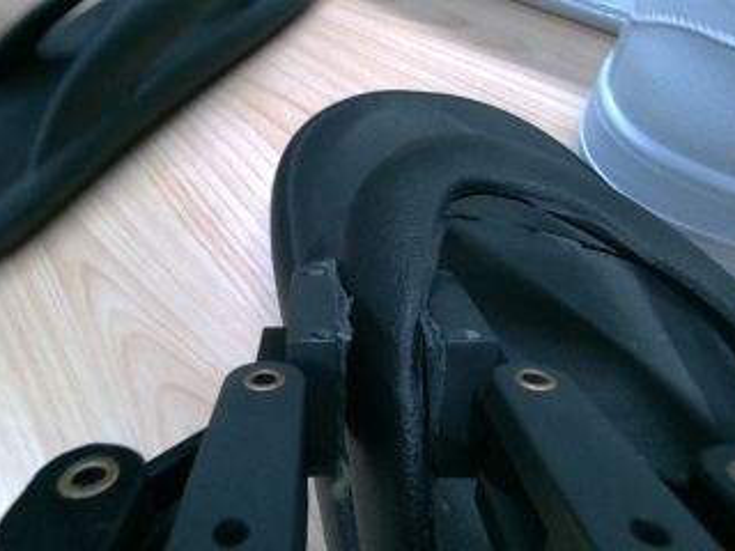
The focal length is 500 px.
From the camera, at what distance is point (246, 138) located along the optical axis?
24.2 cm

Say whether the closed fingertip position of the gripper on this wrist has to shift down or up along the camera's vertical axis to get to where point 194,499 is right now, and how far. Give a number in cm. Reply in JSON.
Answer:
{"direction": "down", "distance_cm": 1.6}

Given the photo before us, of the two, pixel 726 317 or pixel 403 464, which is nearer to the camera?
pixel 403 464

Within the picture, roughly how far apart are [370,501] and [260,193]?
164 mm

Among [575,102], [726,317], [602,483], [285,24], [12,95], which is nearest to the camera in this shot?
[602,483]

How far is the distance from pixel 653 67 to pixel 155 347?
7.34 inches

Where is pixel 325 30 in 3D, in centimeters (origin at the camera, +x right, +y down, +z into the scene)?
(-2.5, -13.8, 28.0)

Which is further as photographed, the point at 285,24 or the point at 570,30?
the point at 285,24

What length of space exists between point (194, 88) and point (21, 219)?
10.7 cm

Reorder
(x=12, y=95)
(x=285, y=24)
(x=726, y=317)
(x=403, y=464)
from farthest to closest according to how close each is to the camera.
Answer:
(x=285, y=24), (x=12, y=95), (x=726, y=317), (x=403, y=464)

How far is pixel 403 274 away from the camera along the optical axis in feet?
0.300

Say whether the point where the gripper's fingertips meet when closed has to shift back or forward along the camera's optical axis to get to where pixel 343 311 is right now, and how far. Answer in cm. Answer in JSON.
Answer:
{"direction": "back", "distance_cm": 2.4}

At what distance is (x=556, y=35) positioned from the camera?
0.814 feet

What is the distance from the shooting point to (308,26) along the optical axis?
0.285m

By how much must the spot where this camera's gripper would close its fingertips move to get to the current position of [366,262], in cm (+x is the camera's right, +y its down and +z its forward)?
(-0.1, -0.9, -1.6)

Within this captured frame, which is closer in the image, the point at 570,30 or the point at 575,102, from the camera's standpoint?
the point at 575,102

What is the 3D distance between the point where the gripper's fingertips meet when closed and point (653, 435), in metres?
0.076

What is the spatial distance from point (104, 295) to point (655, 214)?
20.5cm

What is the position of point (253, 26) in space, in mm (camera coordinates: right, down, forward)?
(-62, -135, 265)

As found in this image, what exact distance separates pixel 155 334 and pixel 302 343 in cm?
13.6

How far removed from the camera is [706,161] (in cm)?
14.4

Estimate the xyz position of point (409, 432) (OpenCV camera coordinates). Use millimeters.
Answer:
(6, 24, 78)

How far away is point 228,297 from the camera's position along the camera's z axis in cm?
19.4

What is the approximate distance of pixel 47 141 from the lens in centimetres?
21.2

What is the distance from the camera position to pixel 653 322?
0.454ft

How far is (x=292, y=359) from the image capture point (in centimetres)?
7.6

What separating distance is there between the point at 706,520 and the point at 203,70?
0.268 metres
